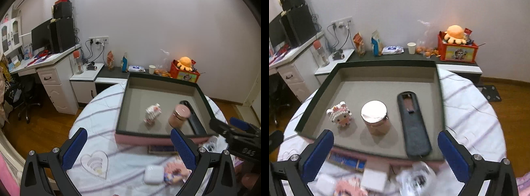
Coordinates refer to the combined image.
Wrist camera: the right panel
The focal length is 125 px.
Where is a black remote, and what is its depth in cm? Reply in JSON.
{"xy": [413, 124], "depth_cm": 22.3}
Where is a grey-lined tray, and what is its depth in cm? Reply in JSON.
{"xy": [367, 73], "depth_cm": 34.9}
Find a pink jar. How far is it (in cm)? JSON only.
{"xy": [375, 118], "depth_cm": 20.1}
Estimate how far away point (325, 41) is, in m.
1.143
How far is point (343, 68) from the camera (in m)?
0.355
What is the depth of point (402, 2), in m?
0.809
